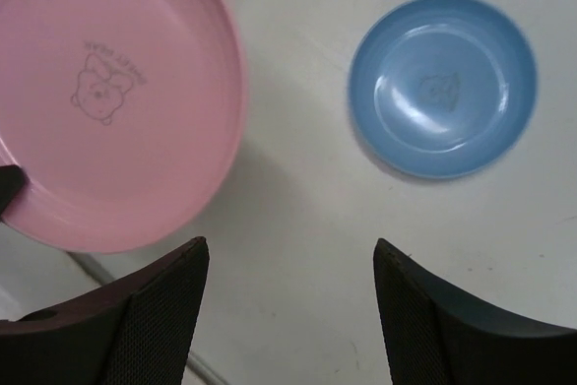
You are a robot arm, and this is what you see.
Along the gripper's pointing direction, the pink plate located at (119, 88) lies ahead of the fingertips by 4.8 inches.
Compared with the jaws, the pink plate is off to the left.
